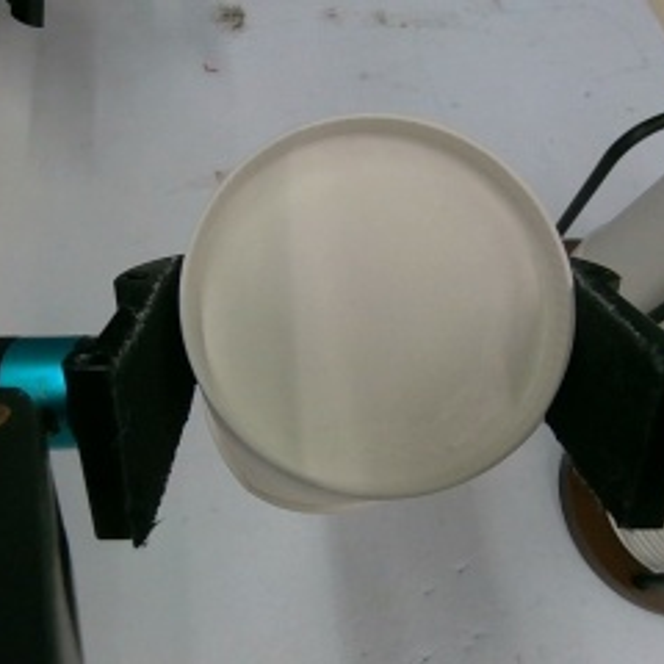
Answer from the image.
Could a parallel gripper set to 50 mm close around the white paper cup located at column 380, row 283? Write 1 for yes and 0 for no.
0
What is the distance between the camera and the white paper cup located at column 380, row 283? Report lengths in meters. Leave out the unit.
0.100
